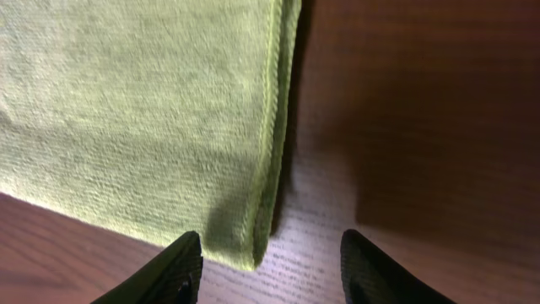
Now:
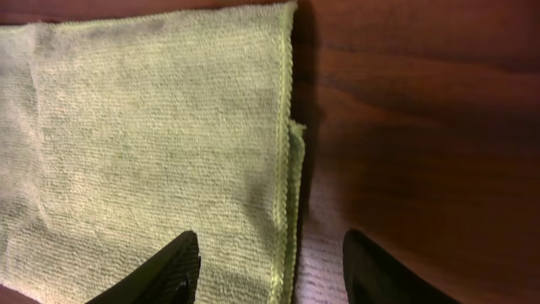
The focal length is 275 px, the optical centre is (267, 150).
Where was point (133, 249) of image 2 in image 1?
[108, 135]
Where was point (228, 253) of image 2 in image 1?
[210, 130]
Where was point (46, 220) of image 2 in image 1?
[9, 112]
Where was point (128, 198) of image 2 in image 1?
[99, 78]
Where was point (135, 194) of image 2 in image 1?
[106, 73]
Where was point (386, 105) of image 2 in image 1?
out of view
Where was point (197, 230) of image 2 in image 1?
[176, 109]
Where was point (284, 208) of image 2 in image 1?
[272, 74]
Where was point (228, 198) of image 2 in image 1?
[210, 69]
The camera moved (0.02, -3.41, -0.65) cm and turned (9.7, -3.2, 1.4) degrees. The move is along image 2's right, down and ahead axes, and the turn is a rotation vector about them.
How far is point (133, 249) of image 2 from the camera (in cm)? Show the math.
Same point in image 1: (108, 135)
Lens distortion: small
Corrected for the turn = (108, 135) rotated by (-9.7, 3.2, -1.4) degrees = (127, 185)
Shift in y = 185 - 249 = -64 px
Pixels from centre = 185 - 150 = 35 px
Depth = (focal length * move down - pixels from centre * move ahead) / shift = (275 * (-3.41) - 35 * (-0.65)) / (-64) = (-937.75 - (-22.75)) / (-64) = -915 / (-64) = 14.3 cm
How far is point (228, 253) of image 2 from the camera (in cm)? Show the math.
Same point in image 1: (210, 130)
Lens distortion: small
Corrected for the turn = (210, 130) rotated by (-9.7, 3.2, -1.4) degrees = (226, 178)
Shift in y = 178 - 253 = -75 px
Pixels from centre = 178 - 150 = 28 px
Depth = (focal length * move down - pixels from centre * move ahead) / shift = (275 * (-3.41) - 28 * (-0.65)) / (-75) = (-937.75 - (-18.2)) / (-75) = -919.55 / (-75) = 12.3 cm
